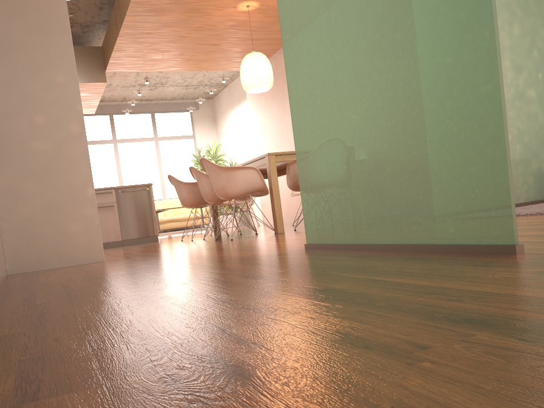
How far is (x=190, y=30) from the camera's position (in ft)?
23.2

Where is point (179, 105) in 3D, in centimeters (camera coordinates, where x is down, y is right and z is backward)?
(-251, -238, -1328)

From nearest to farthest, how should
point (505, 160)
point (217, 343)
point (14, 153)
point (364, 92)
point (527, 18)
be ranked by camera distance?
point (217, 343), point (505, 160), point (364, 92), point (14, 153), point (527, 18)

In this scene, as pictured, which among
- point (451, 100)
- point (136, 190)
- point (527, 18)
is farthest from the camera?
point (136, 190)

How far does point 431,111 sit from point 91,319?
1.29 meters

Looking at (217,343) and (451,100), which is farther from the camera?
(451,100)

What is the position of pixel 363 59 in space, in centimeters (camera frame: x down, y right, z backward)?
(-58, 37, -211)

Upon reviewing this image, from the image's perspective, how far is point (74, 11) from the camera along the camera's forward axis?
744 centimetres

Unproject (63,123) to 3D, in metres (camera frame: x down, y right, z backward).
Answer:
(-0.63, -1.64, -4.03)

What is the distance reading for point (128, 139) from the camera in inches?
501

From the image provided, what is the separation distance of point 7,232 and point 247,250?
1.93 meters

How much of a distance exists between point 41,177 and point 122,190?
3672 millimetres

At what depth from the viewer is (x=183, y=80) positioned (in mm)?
11614

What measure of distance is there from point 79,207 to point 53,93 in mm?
904

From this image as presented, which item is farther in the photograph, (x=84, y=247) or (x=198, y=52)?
(x=198, y=52)

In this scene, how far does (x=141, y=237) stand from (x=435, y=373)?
738 cm

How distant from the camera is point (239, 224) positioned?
1289 centimetres

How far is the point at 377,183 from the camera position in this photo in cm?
211

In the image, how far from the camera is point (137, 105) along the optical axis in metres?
12.8

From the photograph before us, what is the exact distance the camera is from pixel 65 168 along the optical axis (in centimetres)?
402

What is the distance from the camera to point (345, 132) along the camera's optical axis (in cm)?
228

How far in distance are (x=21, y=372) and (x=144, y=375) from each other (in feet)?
0.85

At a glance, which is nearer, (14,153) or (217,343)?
(217,343)
